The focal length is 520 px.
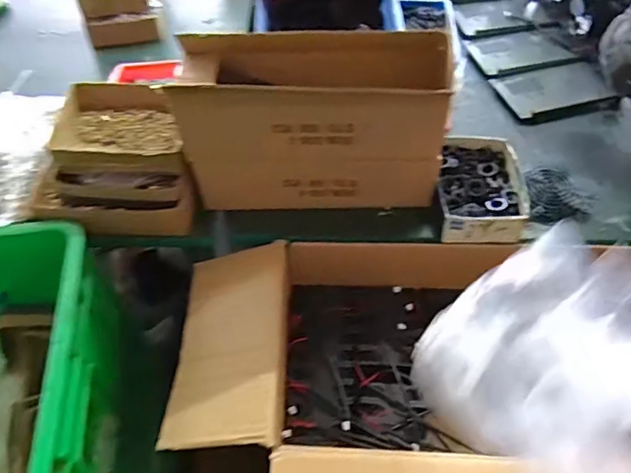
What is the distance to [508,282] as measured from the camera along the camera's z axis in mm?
421

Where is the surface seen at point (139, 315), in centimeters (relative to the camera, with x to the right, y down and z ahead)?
(-34.3, 15.3, 101.8)

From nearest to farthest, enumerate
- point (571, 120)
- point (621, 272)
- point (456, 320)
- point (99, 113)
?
point (621, 272), point (456, 320), point (99, 113), point (571, 120)

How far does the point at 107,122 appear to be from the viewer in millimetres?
721

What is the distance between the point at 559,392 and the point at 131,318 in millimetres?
777

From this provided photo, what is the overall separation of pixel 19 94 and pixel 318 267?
0.60m

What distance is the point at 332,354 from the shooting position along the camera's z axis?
28.71 inches

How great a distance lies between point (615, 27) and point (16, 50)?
1.03 metres

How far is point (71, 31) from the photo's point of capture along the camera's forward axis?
1058 mm

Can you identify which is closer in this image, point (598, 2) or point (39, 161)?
point (39, 161)

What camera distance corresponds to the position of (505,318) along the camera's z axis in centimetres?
41.4

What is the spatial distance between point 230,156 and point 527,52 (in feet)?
2.00

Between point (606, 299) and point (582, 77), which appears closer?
point (606, 299)

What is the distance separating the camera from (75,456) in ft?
1.86

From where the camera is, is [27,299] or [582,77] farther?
[582,77]

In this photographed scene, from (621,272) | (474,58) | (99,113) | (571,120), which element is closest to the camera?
(621,272)

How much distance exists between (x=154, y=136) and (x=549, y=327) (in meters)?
0.55

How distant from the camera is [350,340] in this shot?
742mm

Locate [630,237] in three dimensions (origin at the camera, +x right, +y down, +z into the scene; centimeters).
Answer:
(41.9, 0.2, 69.7)

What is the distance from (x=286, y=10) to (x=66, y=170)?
396mm

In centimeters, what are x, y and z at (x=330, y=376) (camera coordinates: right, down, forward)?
(2.0, 18.9, 70.8)

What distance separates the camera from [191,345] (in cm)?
67.9

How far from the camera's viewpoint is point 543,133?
2.705ft
